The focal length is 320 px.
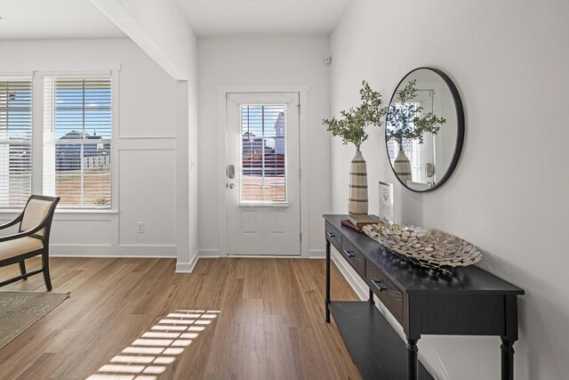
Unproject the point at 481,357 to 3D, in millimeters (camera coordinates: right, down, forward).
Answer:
(789, 669, 1266)

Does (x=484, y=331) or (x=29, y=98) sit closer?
(x=484, y=331)

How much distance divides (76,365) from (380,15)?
3.10m

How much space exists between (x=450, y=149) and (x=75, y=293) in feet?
10.9

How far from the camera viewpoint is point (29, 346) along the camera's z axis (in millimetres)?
2051

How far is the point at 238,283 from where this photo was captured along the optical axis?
10.4ft

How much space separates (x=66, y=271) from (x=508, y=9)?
435cm

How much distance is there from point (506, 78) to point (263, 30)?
328cm

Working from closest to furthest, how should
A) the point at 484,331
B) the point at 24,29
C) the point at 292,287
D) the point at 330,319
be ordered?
the point at 484,331
the point at 330,319
the point at 292,287
the point at 24,29

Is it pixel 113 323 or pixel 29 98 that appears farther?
pixel 29 98

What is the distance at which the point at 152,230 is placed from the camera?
13.5 ft

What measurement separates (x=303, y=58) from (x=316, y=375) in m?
3.54

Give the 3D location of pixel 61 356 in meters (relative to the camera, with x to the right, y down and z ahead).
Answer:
(-1.37, 1.03, 1.95)

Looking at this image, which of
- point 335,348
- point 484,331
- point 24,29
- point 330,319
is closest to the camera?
point 484,331

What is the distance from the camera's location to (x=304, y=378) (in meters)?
1.74

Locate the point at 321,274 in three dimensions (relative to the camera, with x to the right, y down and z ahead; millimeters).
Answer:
(405, 927, 3469)

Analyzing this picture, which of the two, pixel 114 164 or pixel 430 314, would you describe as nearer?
pixel 430 314

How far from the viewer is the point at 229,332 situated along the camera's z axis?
2.23 meters

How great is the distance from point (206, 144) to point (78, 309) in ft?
7.30

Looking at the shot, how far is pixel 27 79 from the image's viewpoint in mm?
4125

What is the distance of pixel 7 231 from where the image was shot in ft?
13.2

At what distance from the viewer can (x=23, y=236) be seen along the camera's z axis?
2.77 meters

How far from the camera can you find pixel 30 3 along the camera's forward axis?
10.6 feet
